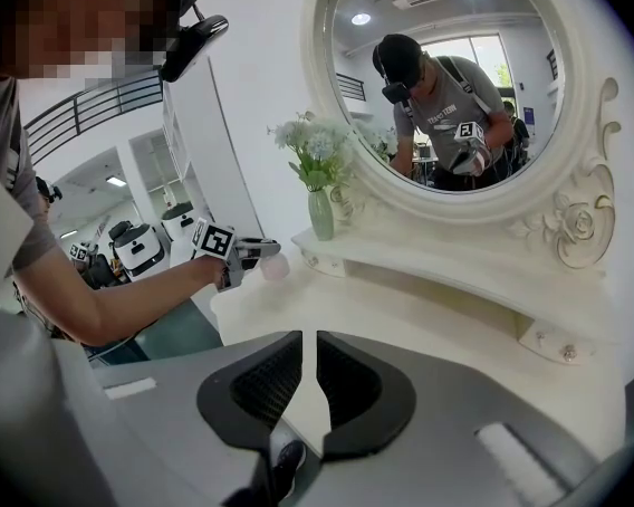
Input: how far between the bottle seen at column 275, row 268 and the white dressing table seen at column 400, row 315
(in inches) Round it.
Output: 12 in.
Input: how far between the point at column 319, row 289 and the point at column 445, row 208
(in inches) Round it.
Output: 12 in.
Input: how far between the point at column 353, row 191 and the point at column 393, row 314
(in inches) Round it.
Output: 11 in.
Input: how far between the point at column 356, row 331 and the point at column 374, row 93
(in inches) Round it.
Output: 18 in.
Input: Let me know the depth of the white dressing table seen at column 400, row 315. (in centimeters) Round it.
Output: 28 cm.
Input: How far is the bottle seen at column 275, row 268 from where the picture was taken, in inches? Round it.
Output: 17 in.
